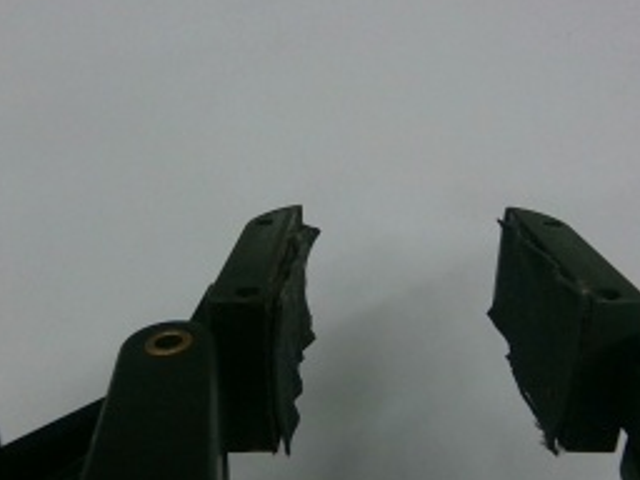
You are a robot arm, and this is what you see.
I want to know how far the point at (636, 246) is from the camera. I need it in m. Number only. 0.164
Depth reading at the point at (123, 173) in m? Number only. 0.194
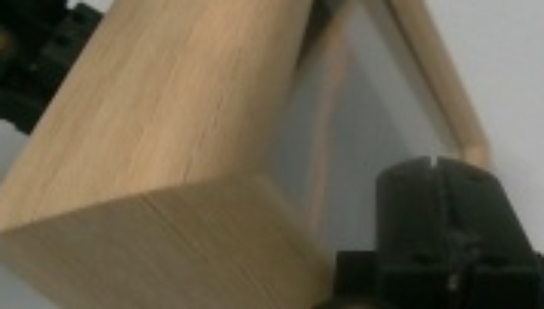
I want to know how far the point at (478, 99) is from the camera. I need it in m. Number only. 0.248
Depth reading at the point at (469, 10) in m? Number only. 0.288
